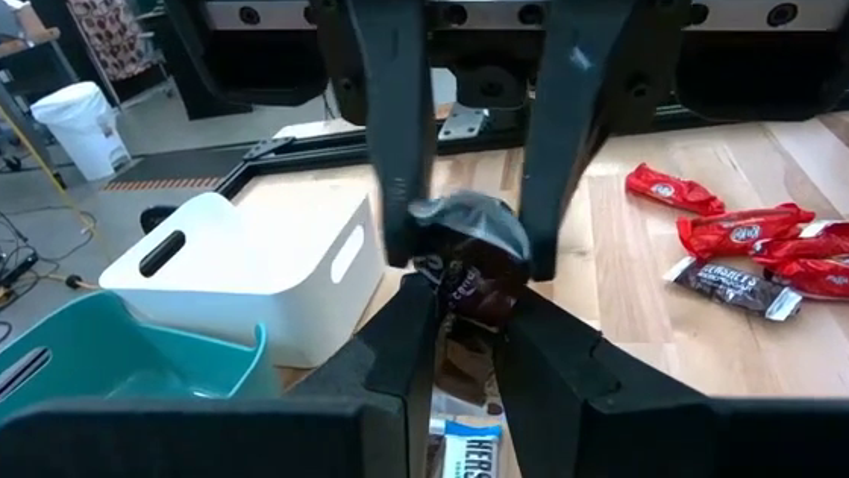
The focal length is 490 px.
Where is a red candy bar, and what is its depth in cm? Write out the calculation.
Location: (678, 191)
Edges: (628, 174), (723, 208)
Span in the image = √((723 - 628)² + (208 - 174)²) = 101 px
Real span ≈ 8.2 cm
Depth = focal length × real span / span in the image = 490 × 8.2 / 101 = 39.8 cm
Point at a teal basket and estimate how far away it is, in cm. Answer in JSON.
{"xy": [88, 354], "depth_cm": 36.4}
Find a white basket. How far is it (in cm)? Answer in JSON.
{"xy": [278, 264], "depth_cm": 48.2}
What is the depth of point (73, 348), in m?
0.357
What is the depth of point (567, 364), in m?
0.066
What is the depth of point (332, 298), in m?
0.346
